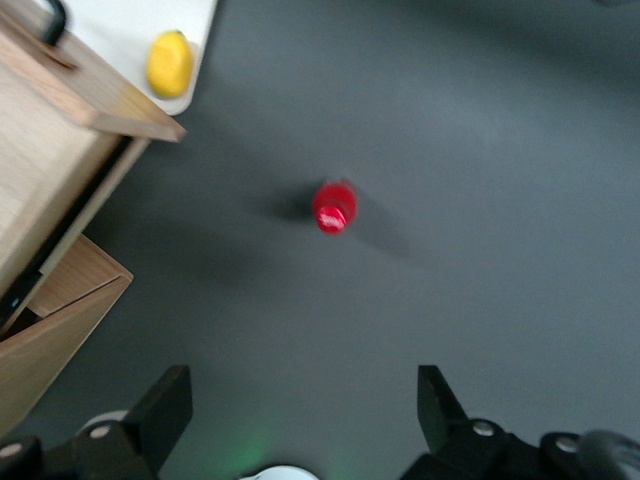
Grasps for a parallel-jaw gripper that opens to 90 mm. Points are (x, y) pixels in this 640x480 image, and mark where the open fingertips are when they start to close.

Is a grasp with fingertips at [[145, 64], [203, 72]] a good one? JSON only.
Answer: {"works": true}

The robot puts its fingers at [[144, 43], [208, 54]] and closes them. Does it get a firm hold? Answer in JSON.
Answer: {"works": true}

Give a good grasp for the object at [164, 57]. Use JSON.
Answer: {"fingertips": [[142, 65], [207, 69]]}

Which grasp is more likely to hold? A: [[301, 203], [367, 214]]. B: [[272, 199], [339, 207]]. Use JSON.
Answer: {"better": "A", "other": "finger_hits_object"}

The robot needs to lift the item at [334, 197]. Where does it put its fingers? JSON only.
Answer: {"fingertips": [[308, 204], [359, 211]]}

